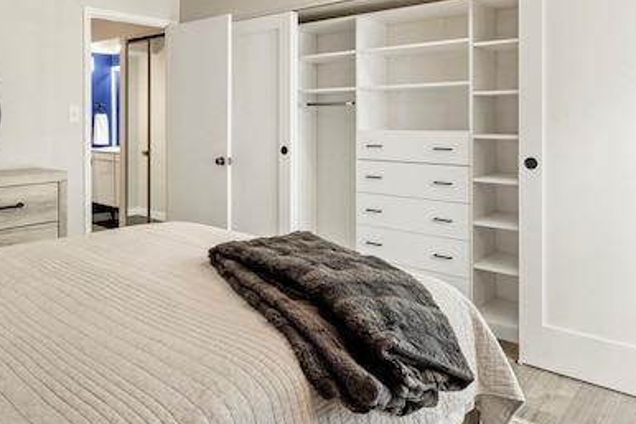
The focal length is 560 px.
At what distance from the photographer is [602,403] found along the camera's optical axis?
267 cm

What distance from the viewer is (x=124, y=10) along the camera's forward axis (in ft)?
13.8

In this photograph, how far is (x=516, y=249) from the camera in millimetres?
3633

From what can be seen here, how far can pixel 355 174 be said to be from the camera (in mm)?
4202

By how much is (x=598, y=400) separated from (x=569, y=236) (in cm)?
77

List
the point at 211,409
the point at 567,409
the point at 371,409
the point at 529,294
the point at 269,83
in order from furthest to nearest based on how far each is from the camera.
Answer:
the point at 269,83 → the point at 529,294 → the point at 567,409 → the point at 371,409 → the point at 211,409

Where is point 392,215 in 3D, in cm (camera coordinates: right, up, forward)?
(47, -2, 369)

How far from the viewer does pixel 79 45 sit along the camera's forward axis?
3.95 m

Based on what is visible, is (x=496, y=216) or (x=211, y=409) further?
(x=496, y=216)

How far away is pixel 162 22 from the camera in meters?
4.47

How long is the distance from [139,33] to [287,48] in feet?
8.72

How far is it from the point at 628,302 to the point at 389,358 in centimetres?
207

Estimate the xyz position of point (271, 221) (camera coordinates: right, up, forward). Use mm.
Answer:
(-351, -72, 4079)

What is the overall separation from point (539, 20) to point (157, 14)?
2912 millimetres

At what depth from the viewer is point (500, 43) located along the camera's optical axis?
3.14 metres

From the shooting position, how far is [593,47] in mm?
2782

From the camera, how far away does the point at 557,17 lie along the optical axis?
9.46 feet

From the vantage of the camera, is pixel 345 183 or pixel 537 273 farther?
pixel 345 183

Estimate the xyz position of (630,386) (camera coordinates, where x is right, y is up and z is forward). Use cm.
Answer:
(144, -81, 276)

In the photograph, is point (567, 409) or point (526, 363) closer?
point (567, 409)

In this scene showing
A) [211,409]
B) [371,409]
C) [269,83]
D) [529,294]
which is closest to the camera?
[211,409]

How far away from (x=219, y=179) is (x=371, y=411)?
3.15 metres

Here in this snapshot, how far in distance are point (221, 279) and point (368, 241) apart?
2.21m
